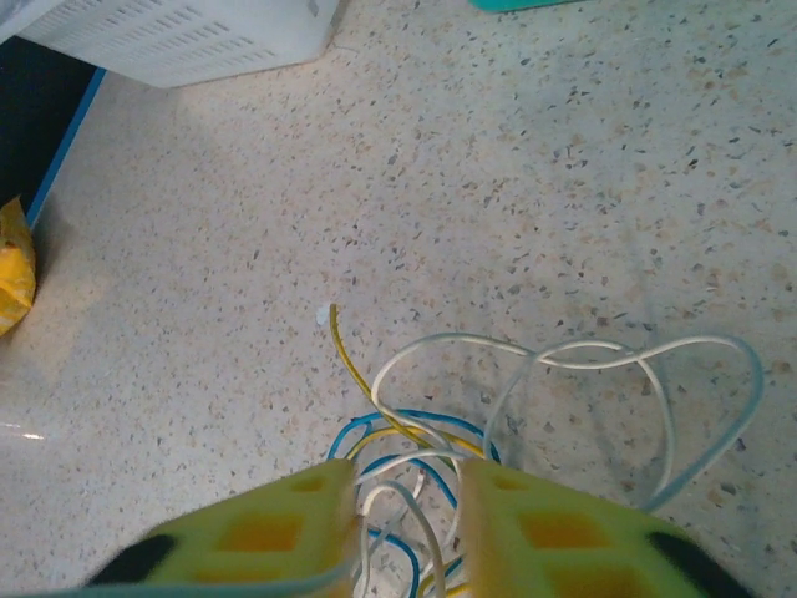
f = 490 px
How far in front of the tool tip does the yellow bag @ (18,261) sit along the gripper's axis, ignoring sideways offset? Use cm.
The gripper's remaining advance to be level with the yellow bag @ (18,261) is 28.7cm.

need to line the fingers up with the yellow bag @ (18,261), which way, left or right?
With respect to the fingers, the yellow bag @ (18,261) is located on the left.

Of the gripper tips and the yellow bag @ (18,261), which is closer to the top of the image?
The yellow bag @ (18,261) is nearer the top of the image than the gripper tips.

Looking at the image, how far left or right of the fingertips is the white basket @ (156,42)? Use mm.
Taken left-right from the claw, the white basket @ (156,42) is located 137mm left.

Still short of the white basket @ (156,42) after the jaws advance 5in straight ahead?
Yep

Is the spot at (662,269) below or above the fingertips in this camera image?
In the camera image, the spot at (662,269) is above the fingertips.

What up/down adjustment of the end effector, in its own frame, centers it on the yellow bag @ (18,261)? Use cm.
The up/down move of the end effector in its own frame that lines it up with the yellow bag @ (18,261) is 6.6cm down.

